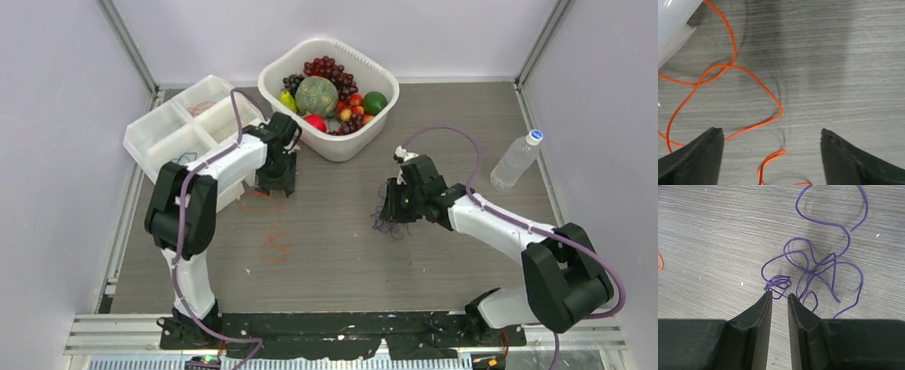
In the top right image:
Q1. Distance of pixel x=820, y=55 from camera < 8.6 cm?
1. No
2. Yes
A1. 1.

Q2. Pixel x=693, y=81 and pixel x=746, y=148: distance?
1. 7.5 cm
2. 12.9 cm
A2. 1.

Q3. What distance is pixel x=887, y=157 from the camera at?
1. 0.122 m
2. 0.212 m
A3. 2.

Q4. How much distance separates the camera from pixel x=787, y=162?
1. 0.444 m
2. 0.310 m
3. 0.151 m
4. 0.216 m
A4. 4.

